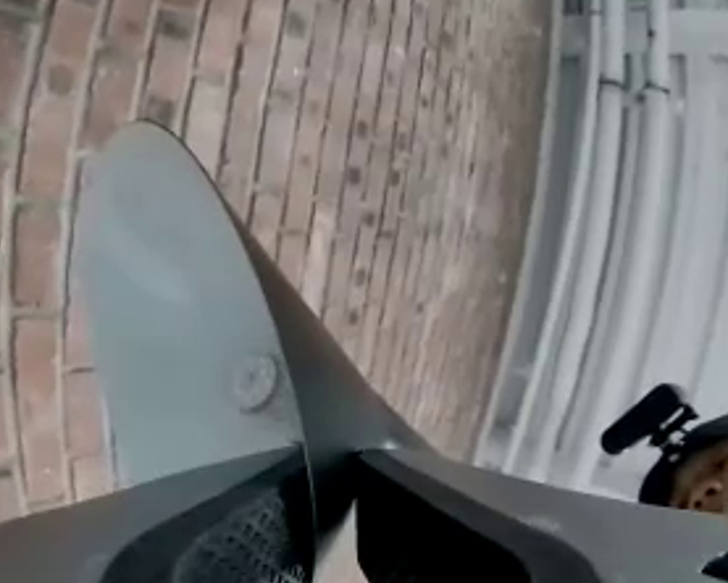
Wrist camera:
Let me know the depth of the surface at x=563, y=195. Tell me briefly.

The surface at x=563, y=195 sits about 57.1 in away.

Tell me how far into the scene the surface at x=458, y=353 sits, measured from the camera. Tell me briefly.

It's roughly 46.4 in from the lens.

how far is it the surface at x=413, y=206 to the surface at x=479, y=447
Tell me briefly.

approx 48.5 in

